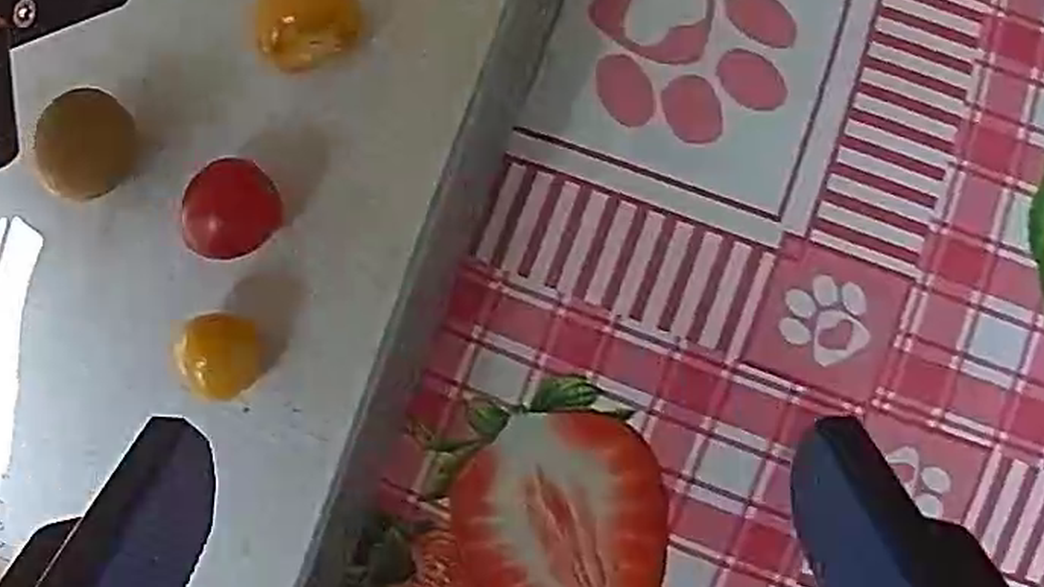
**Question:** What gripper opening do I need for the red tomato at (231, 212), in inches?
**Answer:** Roughly 1.0 in

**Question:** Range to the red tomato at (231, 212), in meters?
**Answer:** Roughly 0.202 m

